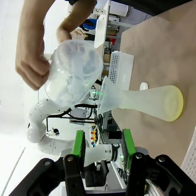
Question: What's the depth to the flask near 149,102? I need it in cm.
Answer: around 35 cm

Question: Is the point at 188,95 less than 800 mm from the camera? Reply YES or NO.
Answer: YES

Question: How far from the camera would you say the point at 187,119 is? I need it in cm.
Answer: around 33 cm

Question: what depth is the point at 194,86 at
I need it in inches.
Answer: around 12 in

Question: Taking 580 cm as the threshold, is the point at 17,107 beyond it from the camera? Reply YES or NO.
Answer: NO

